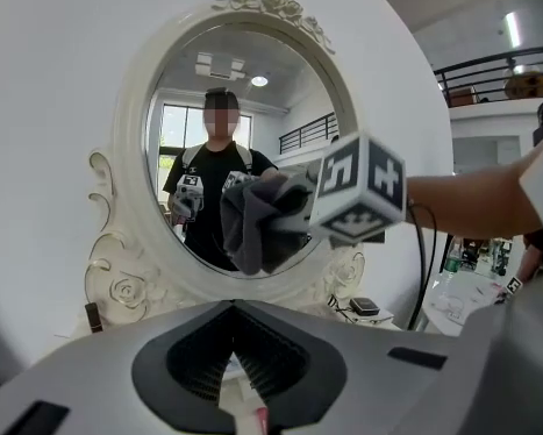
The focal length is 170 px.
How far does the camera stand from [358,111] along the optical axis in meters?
0.40

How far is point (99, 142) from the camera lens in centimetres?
17.1

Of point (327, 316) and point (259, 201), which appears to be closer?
point (259, 201)

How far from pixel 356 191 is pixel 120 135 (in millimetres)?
305

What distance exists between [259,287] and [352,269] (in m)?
0.27

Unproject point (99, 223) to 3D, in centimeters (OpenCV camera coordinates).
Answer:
(-26.3, 1.0, 19.2)

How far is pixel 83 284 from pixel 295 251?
38.1 cm

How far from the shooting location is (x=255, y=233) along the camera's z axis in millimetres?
251

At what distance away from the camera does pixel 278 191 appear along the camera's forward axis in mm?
287

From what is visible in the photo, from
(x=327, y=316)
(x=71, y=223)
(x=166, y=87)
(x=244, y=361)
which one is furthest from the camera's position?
(x=327, y=316)

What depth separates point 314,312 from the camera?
0.41 m

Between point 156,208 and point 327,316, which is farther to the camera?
point 327,316

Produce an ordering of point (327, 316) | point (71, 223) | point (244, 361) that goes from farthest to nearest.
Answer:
point (327, 316), point (71, 223), point (244, 361)

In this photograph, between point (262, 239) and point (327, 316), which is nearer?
point (262, 239)

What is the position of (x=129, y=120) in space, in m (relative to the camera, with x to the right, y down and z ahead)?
(-0.204, -0.149, 0.188)

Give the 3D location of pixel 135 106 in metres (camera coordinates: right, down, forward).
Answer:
(-0.197, -0.173, 0.188)

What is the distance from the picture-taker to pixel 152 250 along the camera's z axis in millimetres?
234

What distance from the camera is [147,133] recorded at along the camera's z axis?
226mm

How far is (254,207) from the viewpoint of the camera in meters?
0.25

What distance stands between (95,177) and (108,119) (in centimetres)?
9.3

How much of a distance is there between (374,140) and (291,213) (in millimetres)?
137

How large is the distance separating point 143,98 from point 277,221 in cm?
28.2

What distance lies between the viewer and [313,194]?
22.6 centimetres
